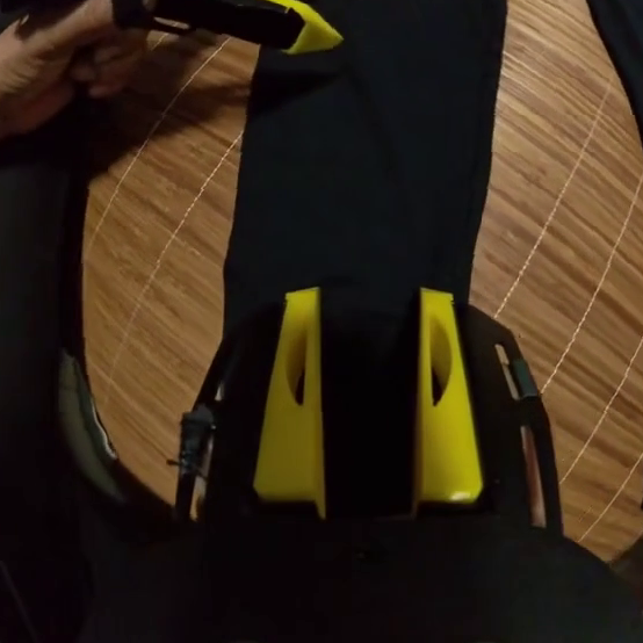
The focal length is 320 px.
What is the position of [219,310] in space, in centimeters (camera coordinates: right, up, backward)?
(-7.8, 0.8, -24.4)

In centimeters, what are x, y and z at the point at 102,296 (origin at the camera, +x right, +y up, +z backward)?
(-20.2, 2.1, -26.5)

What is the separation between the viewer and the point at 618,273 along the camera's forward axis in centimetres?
19.2

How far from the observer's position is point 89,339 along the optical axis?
10.67 inches

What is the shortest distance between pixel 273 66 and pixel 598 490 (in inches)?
18.88

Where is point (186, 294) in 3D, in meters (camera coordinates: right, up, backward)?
(-0.108, 0.021, -0.249)

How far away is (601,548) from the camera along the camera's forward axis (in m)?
0.200

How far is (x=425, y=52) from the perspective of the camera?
203 millimetres

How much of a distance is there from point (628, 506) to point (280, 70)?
1.732 feet

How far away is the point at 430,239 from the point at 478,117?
112mm

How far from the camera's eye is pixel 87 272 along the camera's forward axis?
0.267 m

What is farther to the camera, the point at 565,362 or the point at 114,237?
the point at 114,237

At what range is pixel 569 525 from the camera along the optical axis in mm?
208

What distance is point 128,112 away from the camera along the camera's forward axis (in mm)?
252

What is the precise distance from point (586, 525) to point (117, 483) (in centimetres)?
46.8

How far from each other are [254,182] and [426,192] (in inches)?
5.06

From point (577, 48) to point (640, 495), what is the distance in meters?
0.465

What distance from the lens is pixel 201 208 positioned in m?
0.243

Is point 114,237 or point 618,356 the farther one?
point 114,237

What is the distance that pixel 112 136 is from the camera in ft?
0.841
